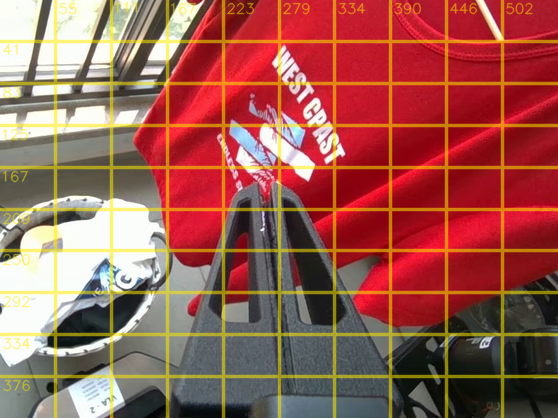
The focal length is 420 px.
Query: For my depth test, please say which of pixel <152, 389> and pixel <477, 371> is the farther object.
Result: Pixel <152, 389>
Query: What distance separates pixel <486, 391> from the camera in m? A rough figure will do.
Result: 0.62 metres
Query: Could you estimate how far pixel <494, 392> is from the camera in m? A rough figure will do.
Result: 0.61 metres
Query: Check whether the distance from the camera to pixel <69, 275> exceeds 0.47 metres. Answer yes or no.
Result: Yes
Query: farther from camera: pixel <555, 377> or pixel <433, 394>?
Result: Pixel <433, 394>
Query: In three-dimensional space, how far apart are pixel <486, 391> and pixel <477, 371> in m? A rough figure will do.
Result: 0.03 metres
